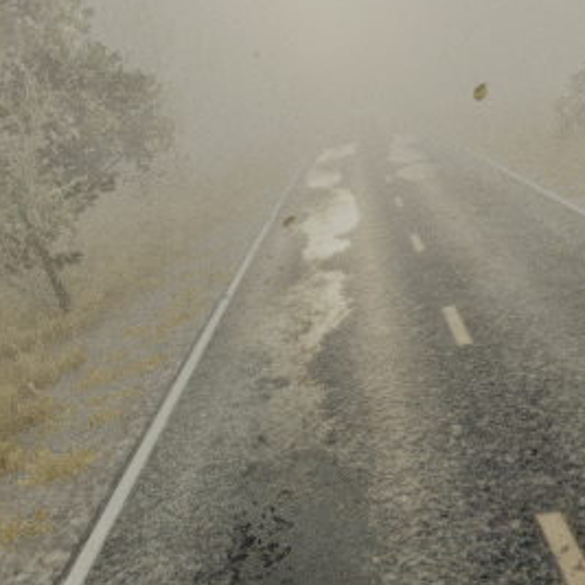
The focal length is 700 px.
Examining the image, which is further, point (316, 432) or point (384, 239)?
point (384, 239)

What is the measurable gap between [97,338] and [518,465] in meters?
8.64

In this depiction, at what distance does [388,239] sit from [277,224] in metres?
5.32

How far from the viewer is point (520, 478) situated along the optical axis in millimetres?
5397

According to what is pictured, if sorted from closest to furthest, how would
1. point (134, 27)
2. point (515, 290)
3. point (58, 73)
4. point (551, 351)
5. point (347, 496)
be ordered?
point (347, 496)
point (551, 351)
point (515, 290)
point (58, 73)
point (134, 27)

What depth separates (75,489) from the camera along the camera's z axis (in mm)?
7393

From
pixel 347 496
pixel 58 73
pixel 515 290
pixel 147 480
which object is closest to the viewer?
pixel 347 496

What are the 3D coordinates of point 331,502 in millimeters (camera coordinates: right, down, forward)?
(350, 1710, 5699)

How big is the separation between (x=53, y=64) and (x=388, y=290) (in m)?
7.32

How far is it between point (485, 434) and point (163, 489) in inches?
118

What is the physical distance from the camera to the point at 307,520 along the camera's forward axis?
219 inches

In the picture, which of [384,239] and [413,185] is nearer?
[384,239]

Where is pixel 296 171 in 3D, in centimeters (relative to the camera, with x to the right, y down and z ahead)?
(36, -536, 3132)

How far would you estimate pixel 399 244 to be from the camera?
545 inches

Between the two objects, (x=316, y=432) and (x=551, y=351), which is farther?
(x=551, y=351)

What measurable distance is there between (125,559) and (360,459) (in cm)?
208

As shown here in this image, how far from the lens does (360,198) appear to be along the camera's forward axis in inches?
799

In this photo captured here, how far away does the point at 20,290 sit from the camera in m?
13.4

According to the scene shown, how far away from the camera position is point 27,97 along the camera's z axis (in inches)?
518

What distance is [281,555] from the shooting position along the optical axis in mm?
5218

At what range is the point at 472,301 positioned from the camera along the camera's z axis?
9.71m

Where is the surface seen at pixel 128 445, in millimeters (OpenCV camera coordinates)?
(-1776, 1708, 8062)

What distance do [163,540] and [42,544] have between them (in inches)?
54.2
